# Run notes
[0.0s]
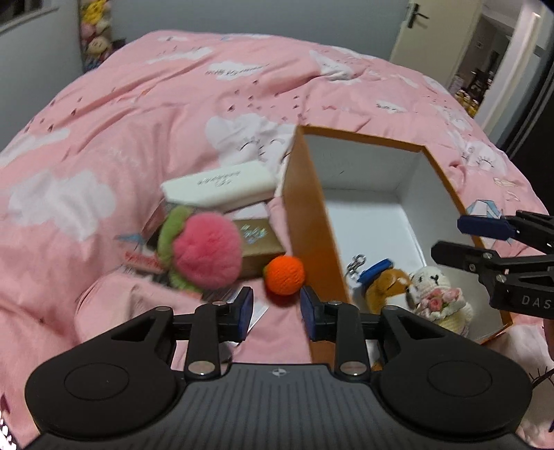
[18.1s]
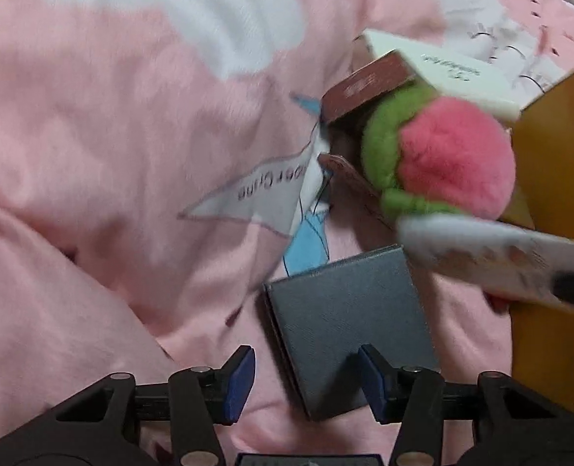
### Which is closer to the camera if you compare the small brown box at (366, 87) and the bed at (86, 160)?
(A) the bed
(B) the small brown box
A

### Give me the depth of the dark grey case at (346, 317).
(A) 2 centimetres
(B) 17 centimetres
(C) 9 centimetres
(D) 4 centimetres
B

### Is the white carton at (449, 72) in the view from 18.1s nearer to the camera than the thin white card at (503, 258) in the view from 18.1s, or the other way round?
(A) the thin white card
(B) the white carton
A

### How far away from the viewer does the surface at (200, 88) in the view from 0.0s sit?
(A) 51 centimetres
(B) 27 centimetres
A

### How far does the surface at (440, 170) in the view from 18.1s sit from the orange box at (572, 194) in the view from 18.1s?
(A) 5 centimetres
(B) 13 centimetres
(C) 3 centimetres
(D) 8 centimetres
B

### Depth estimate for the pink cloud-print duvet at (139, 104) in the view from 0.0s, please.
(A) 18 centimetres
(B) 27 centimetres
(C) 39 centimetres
C

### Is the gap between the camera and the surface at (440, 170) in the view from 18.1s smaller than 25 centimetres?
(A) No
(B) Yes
B

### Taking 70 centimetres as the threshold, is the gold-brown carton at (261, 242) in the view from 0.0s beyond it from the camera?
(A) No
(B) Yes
A

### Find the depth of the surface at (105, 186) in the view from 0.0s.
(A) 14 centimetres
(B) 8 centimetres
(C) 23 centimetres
C

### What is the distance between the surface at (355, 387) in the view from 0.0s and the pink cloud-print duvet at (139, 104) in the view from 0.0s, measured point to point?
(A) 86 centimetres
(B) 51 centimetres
B

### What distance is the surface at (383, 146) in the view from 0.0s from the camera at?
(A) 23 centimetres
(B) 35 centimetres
B

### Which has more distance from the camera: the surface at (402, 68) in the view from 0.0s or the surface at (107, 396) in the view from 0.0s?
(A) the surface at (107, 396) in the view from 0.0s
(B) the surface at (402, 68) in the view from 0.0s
B

